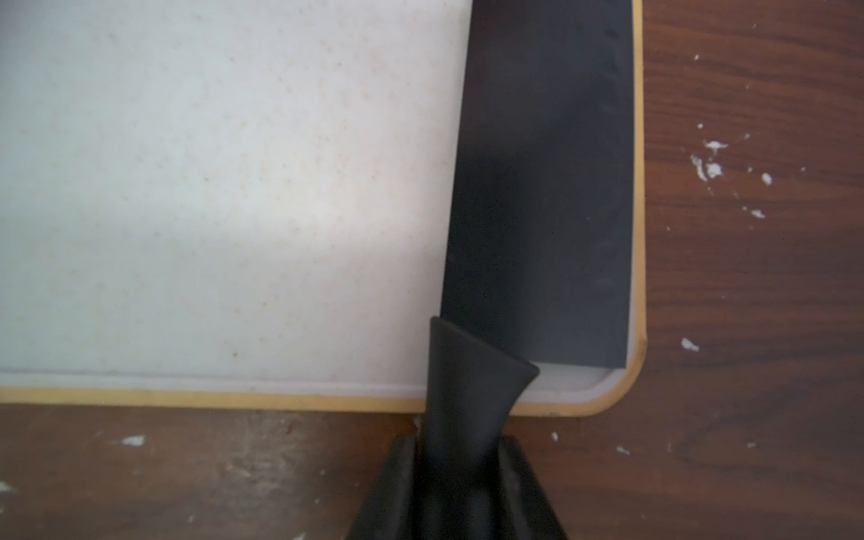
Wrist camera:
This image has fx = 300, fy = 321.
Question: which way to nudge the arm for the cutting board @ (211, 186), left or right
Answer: left

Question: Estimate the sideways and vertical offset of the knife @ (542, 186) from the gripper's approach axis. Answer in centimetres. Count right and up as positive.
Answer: (+3.6, +6.4)

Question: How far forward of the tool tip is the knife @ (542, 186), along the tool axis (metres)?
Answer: 0.048

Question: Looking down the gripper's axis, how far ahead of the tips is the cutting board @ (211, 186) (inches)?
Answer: 1.6

